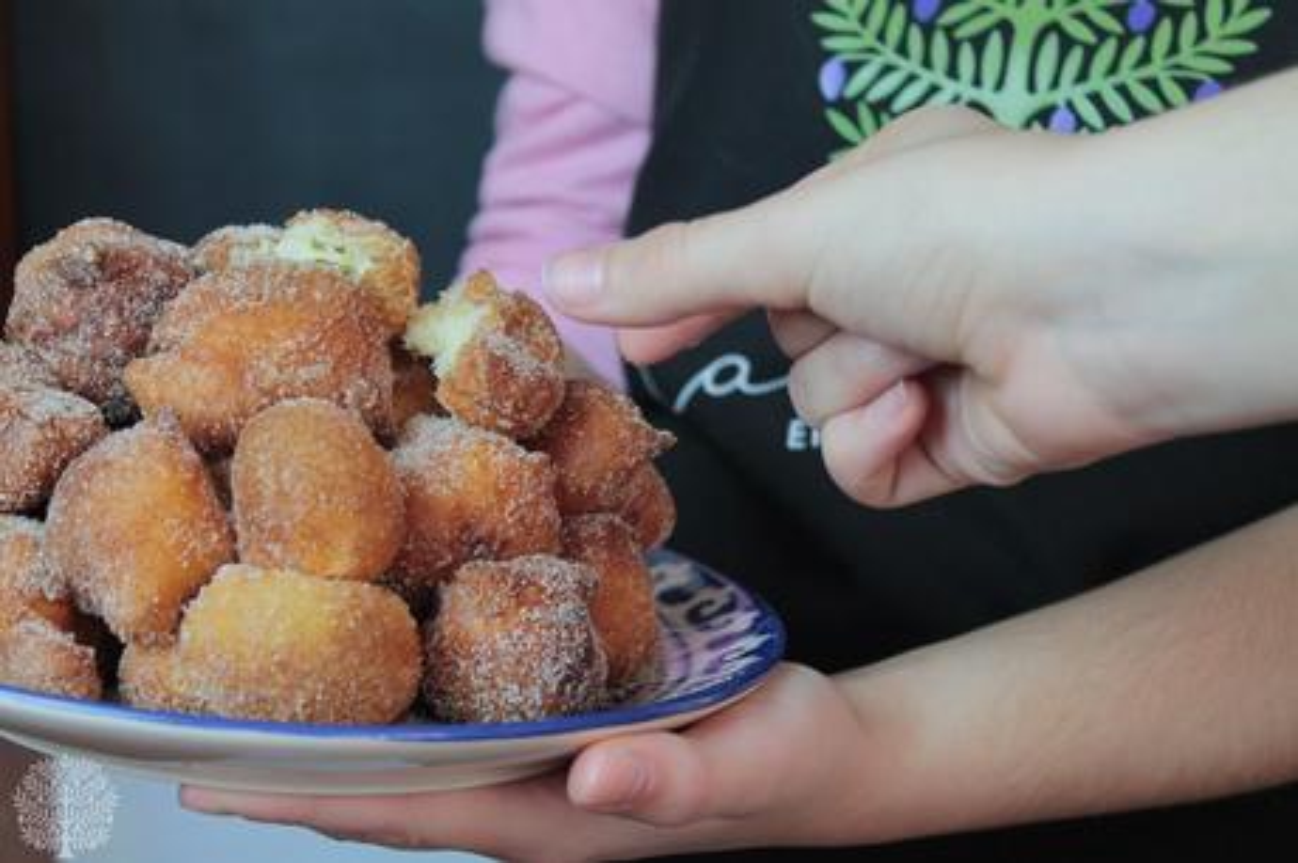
* **depth reading for the fried dough ball at (283, 652):** 65 cm
* **real length of the fried dough ball at (283, 652):** 7 cm
